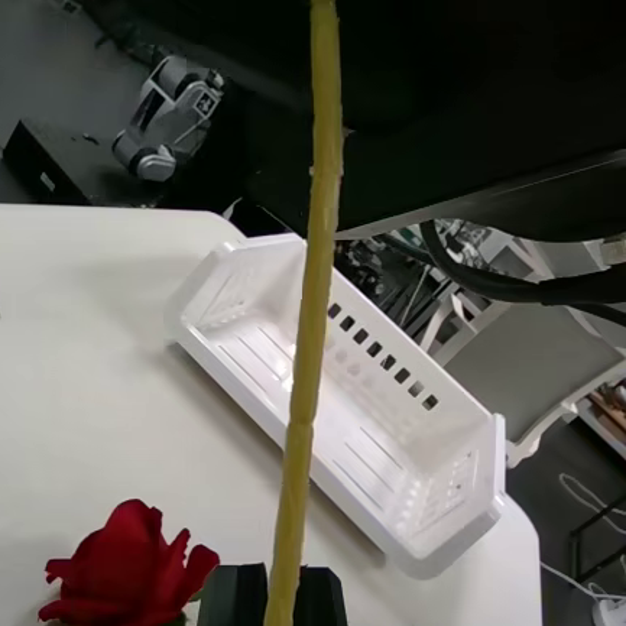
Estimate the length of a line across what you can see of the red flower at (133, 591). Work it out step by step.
Physical size ≈ 6.0 cm
Endpoints: (80, 544), (167, 620)
Size in the image = √((167 − 80)² + (620 − 544)²) = 116 px
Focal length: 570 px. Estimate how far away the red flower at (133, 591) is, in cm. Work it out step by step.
Depth = focal length × physical size / size in the image = 570 × 6.0 / 116 = 29.5 cm
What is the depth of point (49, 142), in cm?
220.4
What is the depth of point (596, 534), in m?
3.142
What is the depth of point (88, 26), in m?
4.810
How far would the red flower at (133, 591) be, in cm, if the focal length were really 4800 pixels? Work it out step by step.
Depth = focal length × physical size / size in the image = 4800 × 6.0 / 116 = 248.3 cm
